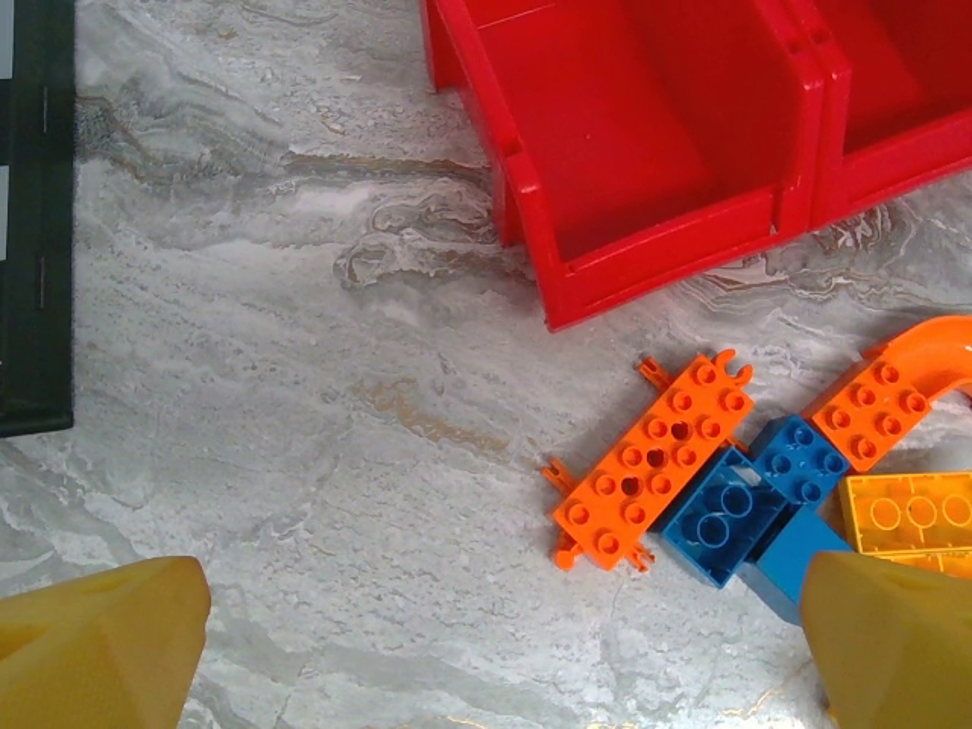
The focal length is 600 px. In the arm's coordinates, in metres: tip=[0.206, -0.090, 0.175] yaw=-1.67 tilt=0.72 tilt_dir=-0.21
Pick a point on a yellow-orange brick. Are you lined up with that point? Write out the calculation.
Yellow-orange brick: pixel (912, 509)
Spot straight below the gripper: (466, 554)
Error right in the picture ≈ 0.185 m
Error up in the picture ≈ 0.016 m
Picture right, in the arm's axes = (cos(yaw), sin(yaw)) = (cos(-1.67), sin(-1.67)) = (-0.099, -0.995)
Picture up, in the arm's axes = (-sin(yaw), cos(yaw)) = (0.995, -0.099)
Move = error right * picture right + error up * picture up = 0.185 * (-0.099, -0.995) + 0.016 * (0.995, -0.099) = (-0.002, -0.186) m
New position = tip + move = (0.206, -0.090) + (-0.002, -0.186) = (0.204, -0.276) m
Length of the move = sqrt((-0.002)^2 + (-0.186)^2) = 0.186 m
Lined up (within 0.02 m)? 0.186 >= 0.02, so no
